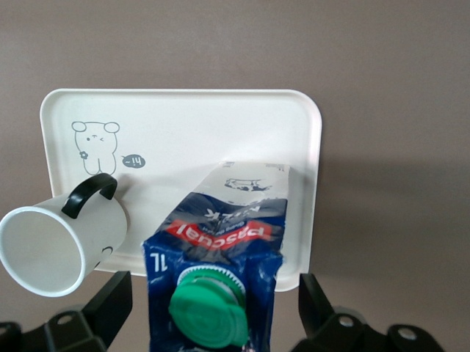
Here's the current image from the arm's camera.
Compare the green cap and the cup: which is nearer the fingertips?
The green cap.
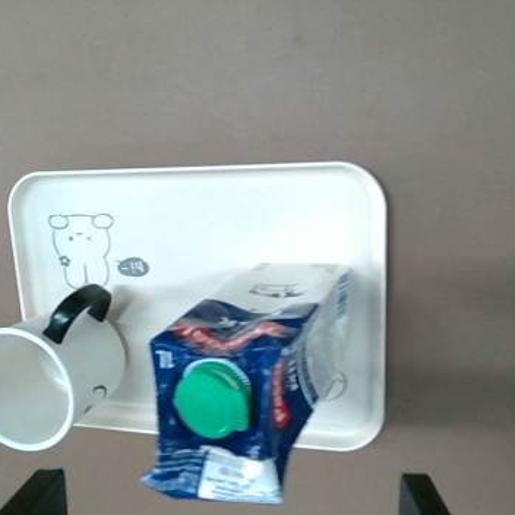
Compare the cup and the green cap: which is nearer the fingertips?
The green cap.
